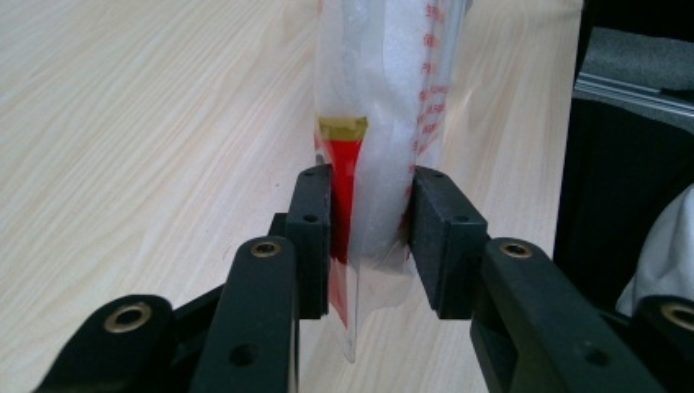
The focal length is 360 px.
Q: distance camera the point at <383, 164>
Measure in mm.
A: The camera is 90 millimetres from the point at <383, 164>.
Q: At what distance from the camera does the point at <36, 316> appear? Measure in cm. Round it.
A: 20 centimetres from the camera.
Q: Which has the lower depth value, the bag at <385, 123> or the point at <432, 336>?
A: That would be the bag at <385, 123>.
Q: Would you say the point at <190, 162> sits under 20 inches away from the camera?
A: yes
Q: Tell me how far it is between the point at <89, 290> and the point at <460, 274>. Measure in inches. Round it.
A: Approximately 9 inches.
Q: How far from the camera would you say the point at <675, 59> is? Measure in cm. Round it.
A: Close to 118 centimetres.
